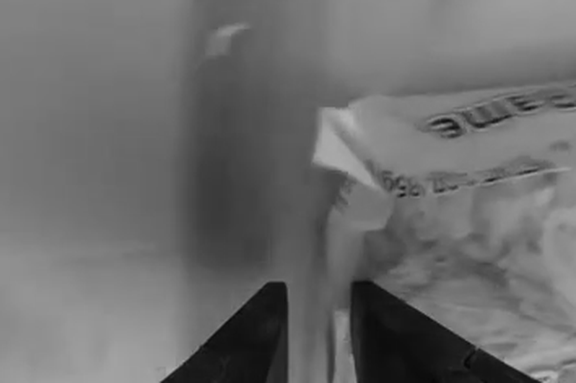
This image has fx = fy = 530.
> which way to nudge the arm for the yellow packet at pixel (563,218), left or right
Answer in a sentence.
That's right.
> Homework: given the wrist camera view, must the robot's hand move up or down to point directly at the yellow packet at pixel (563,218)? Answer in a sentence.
It has to go up to point at the yellow packet at pixel (563,218).
